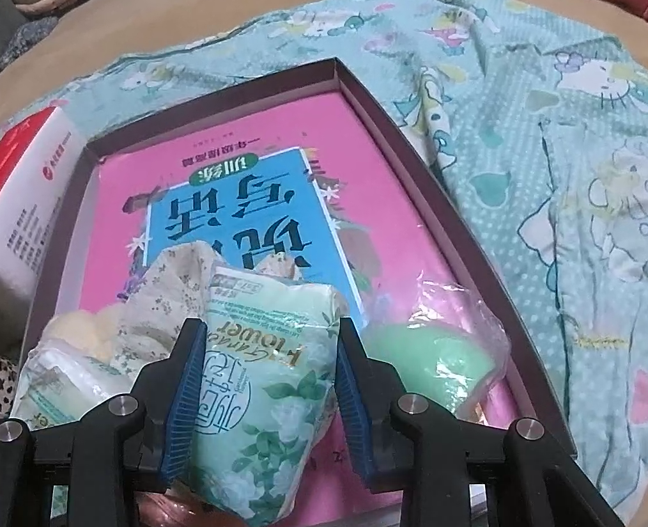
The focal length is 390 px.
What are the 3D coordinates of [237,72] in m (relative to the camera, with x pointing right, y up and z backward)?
(-0.088, 0.202, -0.376)

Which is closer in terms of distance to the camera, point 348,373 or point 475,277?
point 348,373

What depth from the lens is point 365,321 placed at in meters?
0.179

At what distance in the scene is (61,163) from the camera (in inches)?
9.66

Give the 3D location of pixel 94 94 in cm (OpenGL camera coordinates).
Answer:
(-31.2, 23.1, -44.1)

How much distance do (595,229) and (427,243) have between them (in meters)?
0.098

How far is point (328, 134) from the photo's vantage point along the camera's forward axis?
26.6 centimetres

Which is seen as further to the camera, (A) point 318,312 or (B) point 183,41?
(B) point 183,41

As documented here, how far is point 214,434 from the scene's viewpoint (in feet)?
0.330

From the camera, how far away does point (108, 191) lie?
0.887 feet

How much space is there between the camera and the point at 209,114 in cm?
29.1

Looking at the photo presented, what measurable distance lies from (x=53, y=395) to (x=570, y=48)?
17.21 inches

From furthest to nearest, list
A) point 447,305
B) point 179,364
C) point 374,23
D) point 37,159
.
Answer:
point 374,23
point 37,159
point 447,305
point 179,364

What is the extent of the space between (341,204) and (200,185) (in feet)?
0.336

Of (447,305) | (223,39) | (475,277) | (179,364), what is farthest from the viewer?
(223,39)

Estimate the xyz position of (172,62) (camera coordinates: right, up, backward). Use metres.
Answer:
(-0.186, 0.253, -0.424)

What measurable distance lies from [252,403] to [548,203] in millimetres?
186

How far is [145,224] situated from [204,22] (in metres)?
0.449

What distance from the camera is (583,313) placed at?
0.156 m

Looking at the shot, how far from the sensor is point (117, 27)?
66.0 centimetres

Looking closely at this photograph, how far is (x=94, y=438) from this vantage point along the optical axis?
63mm

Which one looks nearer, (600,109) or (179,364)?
(179,364)

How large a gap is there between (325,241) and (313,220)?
0.017m
